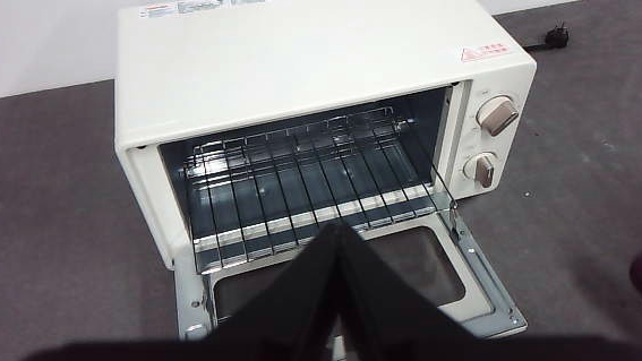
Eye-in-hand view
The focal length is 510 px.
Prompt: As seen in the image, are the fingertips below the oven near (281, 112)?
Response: Yes

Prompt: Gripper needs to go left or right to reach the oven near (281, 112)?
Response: Left

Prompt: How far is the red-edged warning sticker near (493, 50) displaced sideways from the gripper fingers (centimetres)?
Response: 13.8 cm to the right

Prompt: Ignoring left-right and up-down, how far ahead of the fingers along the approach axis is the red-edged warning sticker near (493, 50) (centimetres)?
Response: About 35.4 cm

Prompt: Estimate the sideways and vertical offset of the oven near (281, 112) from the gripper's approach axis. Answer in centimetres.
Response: 4.5 cm to the left; 5.3 cm down

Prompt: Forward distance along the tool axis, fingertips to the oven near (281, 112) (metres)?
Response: About 0.280 m

